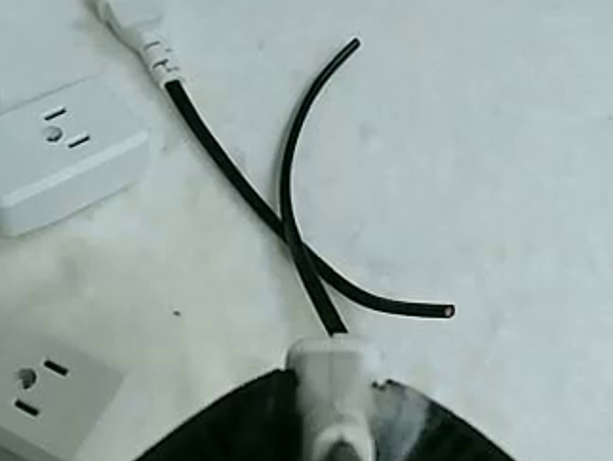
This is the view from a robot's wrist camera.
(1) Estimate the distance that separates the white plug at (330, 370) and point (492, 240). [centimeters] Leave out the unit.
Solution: 15.8
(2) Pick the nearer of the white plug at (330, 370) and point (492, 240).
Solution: white plug at (330, 370)
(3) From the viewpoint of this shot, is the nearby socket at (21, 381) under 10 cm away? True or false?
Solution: False.
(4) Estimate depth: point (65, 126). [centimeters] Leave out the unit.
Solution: 25.4
